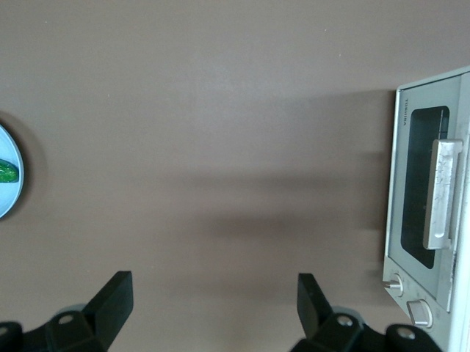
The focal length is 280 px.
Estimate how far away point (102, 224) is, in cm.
55.1
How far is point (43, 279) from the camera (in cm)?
57.4
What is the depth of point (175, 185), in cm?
53.4
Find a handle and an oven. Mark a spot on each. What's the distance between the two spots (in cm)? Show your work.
Handle: at (442, 193), depth ≈ 33.0 cm
Oven: at (459, 184), depth ≈ 32.2 cm
Offset in the image plane ≈ 1.8 cm
Depth offset = 33.0 - 32.2 = 0.8 cm
Distance = √(offset in the image plane² + depth offset²) = √(1.8² + 0.8²) = 2.0 cm
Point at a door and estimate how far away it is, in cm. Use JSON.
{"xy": [411, 187], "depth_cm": 43.6}
